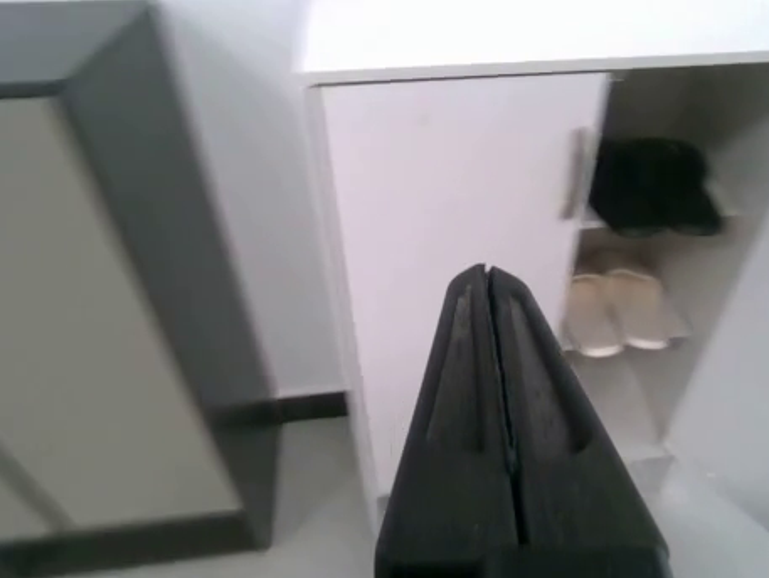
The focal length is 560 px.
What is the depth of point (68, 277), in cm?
49.7
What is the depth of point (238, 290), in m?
0.840
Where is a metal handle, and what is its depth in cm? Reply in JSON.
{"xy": [581, 135], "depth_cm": 48.0}
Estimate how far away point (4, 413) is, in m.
0.608
